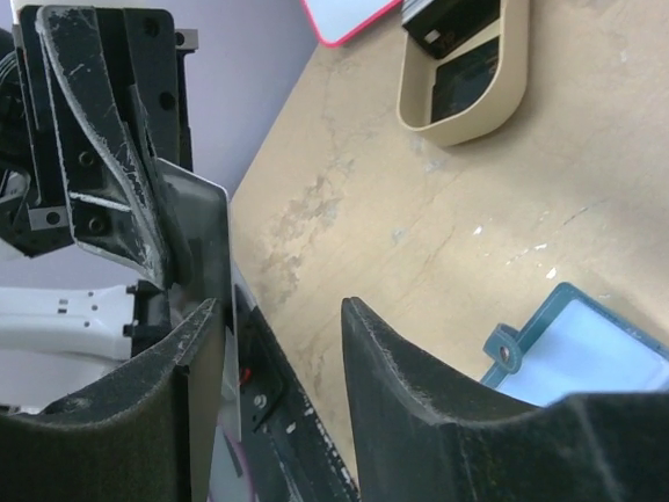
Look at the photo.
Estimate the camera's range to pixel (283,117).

approx. 70.6 cm

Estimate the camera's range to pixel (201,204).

approx. 18.3 cm

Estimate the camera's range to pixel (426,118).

approx. 47.0 cm

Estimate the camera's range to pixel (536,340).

approx. 31.2 cm

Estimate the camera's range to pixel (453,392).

approx. 7.9 cm

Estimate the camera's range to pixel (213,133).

approx. 74.1 cm

